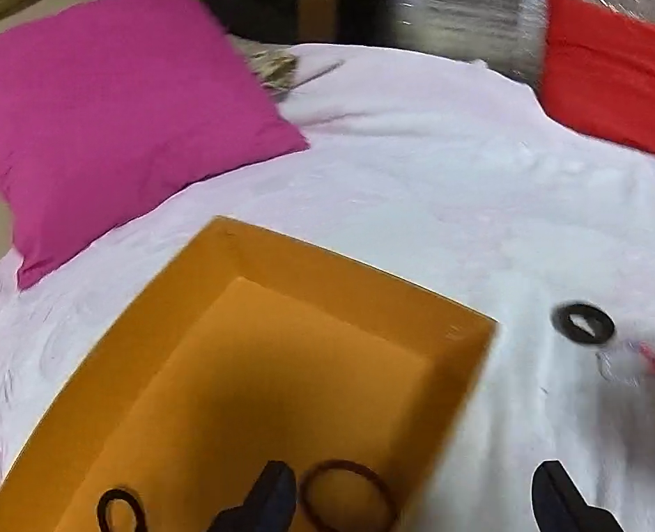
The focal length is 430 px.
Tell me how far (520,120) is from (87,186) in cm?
58.1

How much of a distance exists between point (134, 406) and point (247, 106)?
1.288 feet

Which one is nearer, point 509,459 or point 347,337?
point 509,459

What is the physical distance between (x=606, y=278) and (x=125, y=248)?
1.477 feet

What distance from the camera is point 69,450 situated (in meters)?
0.195

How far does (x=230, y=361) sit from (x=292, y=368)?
0.042m

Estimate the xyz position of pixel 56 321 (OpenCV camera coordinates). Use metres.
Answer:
(-0.249, 0.034, 0.331)

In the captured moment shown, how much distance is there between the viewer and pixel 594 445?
0.199m

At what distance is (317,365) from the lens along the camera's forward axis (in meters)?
0.255

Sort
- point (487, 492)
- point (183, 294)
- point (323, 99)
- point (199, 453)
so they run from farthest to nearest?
point (323, 99) > point (183, 294) > point (199, 453) > point (487, 492)

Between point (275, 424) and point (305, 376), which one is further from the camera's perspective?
point (305, 376)

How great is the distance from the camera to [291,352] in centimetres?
26.4

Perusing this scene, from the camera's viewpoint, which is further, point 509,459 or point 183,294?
point 183,294

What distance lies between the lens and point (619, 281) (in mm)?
309

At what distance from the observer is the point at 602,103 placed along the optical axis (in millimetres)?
683

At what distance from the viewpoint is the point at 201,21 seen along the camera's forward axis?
525mm

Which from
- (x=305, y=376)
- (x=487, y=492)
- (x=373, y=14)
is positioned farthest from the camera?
(x=373, y=14)

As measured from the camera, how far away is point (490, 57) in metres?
0.933

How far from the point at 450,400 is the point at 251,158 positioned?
39.2 cm

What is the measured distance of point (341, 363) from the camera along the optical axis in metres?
0.254

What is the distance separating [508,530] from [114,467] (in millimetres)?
226

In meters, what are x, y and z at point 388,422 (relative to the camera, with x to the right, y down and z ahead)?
(0.032, 0.085, 0.221)

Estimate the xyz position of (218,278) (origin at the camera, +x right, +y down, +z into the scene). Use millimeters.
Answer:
(-80, 7, 308)
